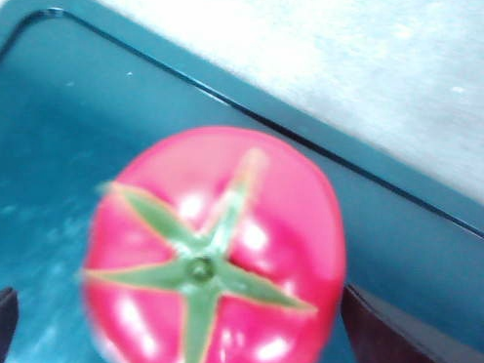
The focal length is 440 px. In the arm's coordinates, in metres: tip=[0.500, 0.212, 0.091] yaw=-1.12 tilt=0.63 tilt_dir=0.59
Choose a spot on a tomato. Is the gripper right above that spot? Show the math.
Tomato: at (216, 265)
Where the gripper would land: (183, 300)
Gap right in the image ≈ 0.010 m
Gap up in the image ≈ 0.007 m
Image right, in the arm's axes = (cos(yaw), sin(yaw)) = (cos(-1.12), sin(-1.12)) = (0.436, -0.900)
Image up, in the arm's axes = (-sin(yaw), cos(yaw)) = (0.900, 0.436)
Move = gap right * image right + gap up * image up = 0.010 * (0.436, -0.900) + 0.007 * (0.900, 0.436) = (0.011, -0.006) m
Goal = tip + move = (0.500, 0.212) + (0.011, -0.006) = (0.511, 0.206) m
Distance to move = sqrt(0.011^2 + (-0.006)^2) = 0.013 m
Lined up (within 0.02 m)? 0.013 < 0.02, so yes
